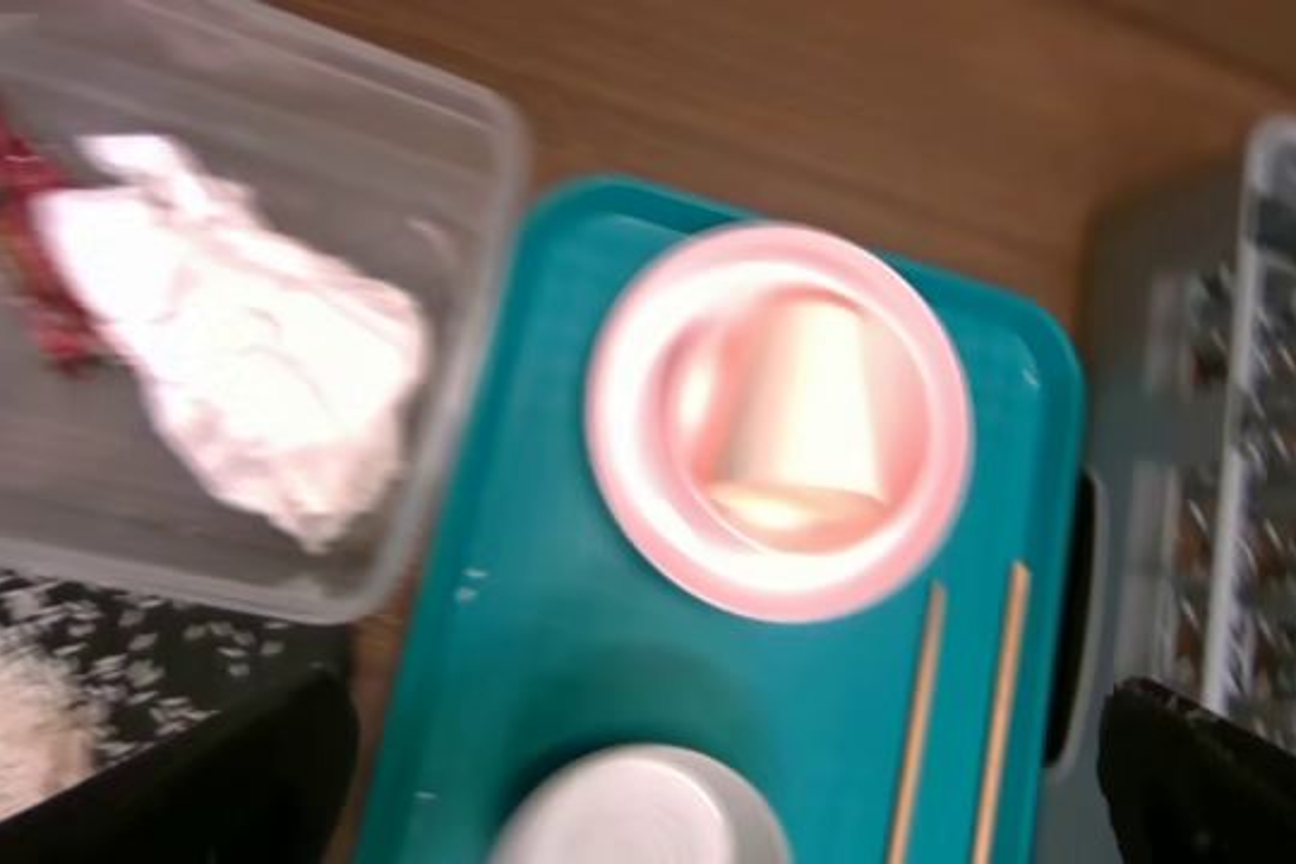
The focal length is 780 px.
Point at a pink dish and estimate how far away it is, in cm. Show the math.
Location: (754, 272)
Endpoints: (780, 226), (780, 620)
Size in pixels = 620 − 226 = 394 px
Physical size ≈ 18.8 cm
Depth = focal length × physical size ÷ size in pixels = 780 × 18.8 ÷ 394 = 37.2 cm
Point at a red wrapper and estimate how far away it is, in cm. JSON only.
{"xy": [6, 171], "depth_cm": 27.7}
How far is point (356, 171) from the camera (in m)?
0.344
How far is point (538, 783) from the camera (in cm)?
33.8
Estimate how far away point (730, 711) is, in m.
0.362
